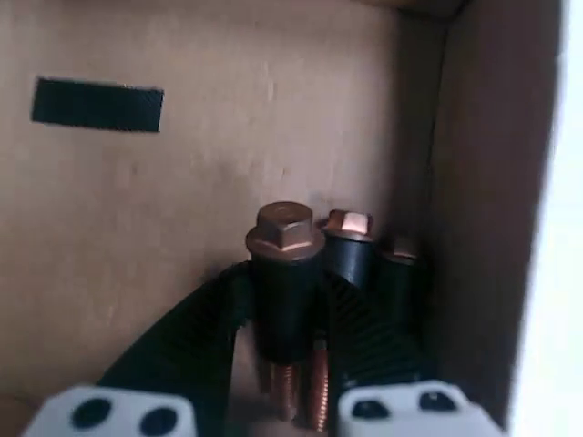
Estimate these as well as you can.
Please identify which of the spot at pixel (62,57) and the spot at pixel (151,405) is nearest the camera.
Of the spot at pixel (62,57) and the spot at pixel (151,405), nearest the camera position is the spot at pixel (151,405).
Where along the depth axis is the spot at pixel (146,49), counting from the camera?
As far as I can tell, the spot at pixel (146,49) is 0.161 m from the camera.
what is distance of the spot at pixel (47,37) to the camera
The spot at pixel (47,37) has a depth from the camera of 0.162 m.
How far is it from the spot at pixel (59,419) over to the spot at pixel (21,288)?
Taking depth into account, the spot at pixel (59,419) and the spot at pixel (21,288) are 0.102 m apart.
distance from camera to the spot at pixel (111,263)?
Looking through the camera, the spot at pixel (111,263) is about 0.151 m away.
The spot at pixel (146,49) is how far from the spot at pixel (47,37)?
Measured in 3D, the distance from the spot at pixel (47,37) to the spot at pixel (146,49) is 0.040 m.
